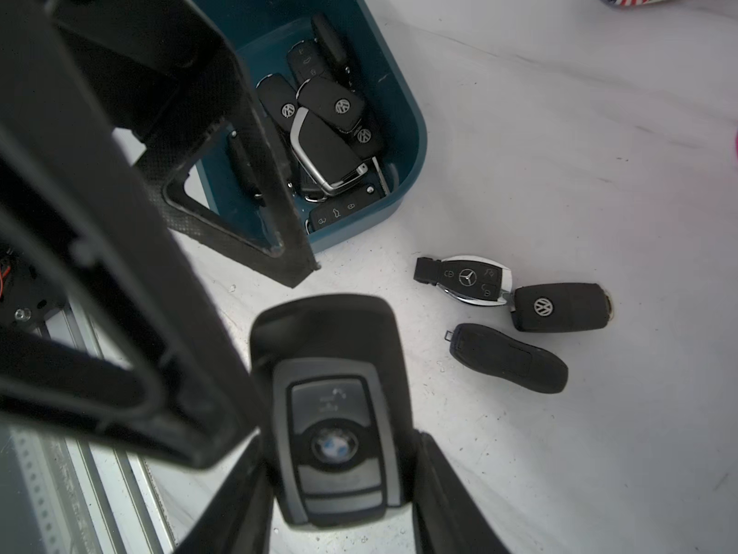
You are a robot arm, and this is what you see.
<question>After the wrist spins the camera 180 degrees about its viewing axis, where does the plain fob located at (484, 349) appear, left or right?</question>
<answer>left</answer>
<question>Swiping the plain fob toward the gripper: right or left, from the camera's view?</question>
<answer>left</answer>
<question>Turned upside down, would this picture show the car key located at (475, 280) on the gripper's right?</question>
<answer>no</answer>
